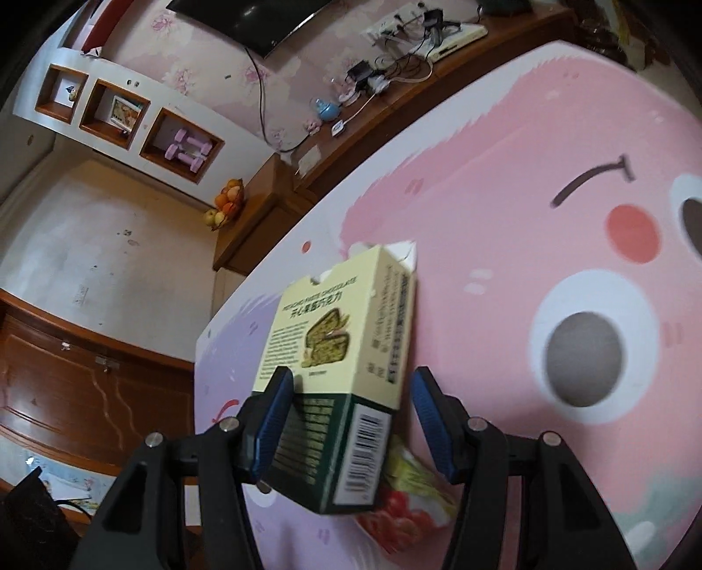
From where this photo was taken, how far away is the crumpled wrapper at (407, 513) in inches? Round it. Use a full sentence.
Seen from the camera, the crumpled wrapper at (407, 513) lies at a depth of 3 inches.
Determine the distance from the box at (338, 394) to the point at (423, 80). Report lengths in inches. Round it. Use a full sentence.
From the box at (338, 394) to the point at (423, 80) it is 42 inches.
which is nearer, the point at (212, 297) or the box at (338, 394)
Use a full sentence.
Between the point at (212, 297) and the box at (338, 394), the one that comes first in depth is the box at (338, 394).
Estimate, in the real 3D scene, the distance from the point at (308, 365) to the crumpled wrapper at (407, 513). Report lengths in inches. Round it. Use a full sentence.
A string stretched from the point at (308, 365) to the crumpled wrapper at (407, 513) would measure 3 inches.
